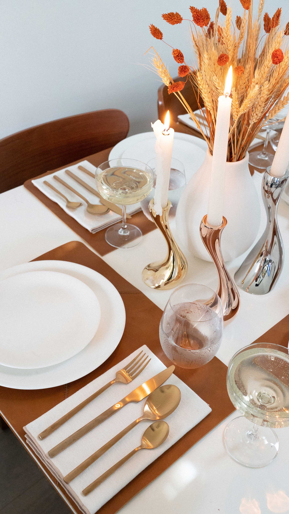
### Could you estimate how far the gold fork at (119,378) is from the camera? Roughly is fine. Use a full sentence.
The camera is separated from the gold fork at (119,378) by 0.76 m.

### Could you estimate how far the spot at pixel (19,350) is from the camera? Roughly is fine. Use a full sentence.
The camera is separated from the spot at pixel (19,350) by 0.78 m.

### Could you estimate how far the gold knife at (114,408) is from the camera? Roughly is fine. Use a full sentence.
The camera is separated from the gold knife at (114,408) by 0.73 m.

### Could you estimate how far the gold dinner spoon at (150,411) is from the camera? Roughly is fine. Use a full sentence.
The camera is separated from the gold dinner spoon at (150,411) by 0.73 m.

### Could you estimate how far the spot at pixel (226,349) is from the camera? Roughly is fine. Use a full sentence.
The camera is separated from the spot at pixel (226,349) by 0.82 m.

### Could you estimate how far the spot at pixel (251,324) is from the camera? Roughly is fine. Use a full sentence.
The camera is separated from the spot at pixel (251,324) by 0.86 m.

